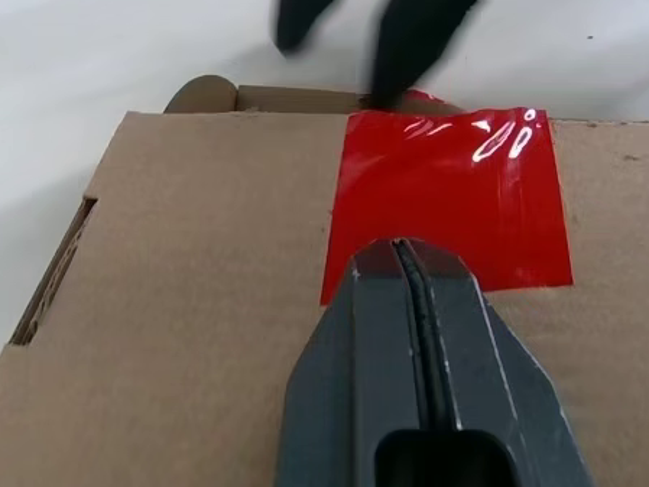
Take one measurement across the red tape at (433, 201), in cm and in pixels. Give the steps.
True size ≈ 4.6 cm
Endpoints: (333, 209), (562, 191)
Size in the image = √((562 - 333)² + (209 - 191)²) = 230 px
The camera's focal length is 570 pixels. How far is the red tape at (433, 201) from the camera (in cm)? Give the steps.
Depth = focal length × true size / size in the image = 570 × 4.6 / 230 = 11.4 cm
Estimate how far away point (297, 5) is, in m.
0.224
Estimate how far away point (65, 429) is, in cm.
9.3
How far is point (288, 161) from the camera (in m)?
0.127
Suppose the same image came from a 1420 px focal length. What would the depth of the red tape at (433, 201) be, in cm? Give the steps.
Depth = focal length × true size / size in the image = 1420 × 4.6 / 230 = 28.4 cm
